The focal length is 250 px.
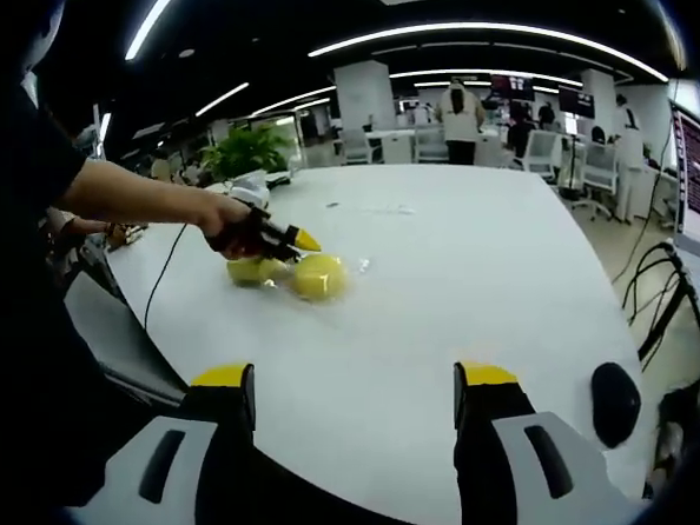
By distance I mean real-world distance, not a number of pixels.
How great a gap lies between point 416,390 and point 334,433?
0.091 m

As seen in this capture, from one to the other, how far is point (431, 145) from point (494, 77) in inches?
52.16

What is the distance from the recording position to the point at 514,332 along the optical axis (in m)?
0.245

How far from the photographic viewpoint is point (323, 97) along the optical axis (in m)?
4.941

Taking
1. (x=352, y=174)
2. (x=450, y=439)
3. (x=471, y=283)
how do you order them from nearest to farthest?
(x=450, y=439) → (x=471, y=283) → (x=352, y=174)

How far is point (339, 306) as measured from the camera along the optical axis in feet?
1.149

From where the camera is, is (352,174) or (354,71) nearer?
(352,174)

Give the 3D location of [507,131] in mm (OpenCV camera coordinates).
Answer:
(1883, -1568, 2244)

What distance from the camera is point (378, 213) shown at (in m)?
0.616

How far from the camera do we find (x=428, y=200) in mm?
649

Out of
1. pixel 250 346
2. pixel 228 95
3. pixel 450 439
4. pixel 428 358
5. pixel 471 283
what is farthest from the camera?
pixel 228 95

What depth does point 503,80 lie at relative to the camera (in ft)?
6.563

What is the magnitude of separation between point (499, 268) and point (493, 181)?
0.550 m

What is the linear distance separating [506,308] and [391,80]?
6.882m

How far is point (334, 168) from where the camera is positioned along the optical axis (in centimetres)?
126.7

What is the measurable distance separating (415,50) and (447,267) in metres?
6.086

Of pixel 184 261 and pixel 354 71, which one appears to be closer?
pixel 184 261

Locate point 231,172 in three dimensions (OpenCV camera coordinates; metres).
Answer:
(-0.470, -0.354, 0.862)

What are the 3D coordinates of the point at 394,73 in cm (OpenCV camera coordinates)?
(110.1, -477.4, 490.1)

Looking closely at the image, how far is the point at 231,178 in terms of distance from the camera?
88.4 cm

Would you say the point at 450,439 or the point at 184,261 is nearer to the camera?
the point at 450,439

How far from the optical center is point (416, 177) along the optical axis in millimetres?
878

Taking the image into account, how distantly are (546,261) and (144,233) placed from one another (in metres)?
1.680
